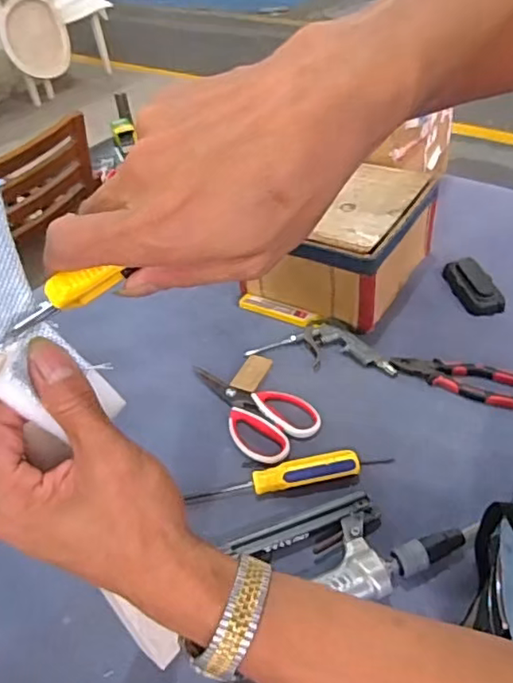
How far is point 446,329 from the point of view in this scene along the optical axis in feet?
2.64

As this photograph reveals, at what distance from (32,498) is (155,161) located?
0.15 m

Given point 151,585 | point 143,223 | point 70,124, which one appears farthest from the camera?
point 70,124

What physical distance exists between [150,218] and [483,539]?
49.2 centimetres

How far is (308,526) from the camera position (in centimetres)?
57.8

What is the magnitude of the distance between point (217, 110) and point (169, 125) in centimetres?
2.0

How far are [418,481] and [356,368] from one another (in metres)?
0.17

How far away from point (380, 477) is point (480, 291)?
1.093 feet

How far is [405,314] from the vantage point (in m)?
0.83

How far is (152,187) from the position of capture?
229 mm

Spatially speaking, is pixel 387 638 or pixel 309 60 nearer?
pixel 309 60

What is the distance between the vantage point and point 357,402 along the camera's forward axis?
716mm

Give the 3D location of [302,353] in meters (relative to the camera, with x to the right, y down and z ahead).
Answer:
(0.062, 0.018, 0.783)

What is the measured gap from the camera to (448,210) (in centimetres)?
98.5

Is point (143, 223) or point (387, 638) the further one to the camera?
point (387, 638)

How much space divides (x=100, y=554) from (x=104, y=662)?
12.99 inches

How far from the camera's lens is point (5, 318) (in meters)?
0.26

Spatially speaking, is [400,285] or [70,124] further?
[70,124]

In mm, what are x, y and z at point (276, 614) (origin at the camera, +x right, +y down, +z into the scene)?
(9, 125, 263)

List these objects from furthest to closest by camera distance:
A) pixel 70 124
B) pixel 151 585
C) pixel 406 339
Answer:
pixel 70 124 > pixel 406 339 > pixel 151 585

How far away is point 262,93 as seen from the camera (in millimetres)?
230

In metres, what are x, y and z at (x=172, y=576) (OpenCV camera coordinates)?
(-0.037, 0.105, 0.257)

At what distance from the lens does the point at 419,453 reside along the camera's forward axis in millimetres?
656
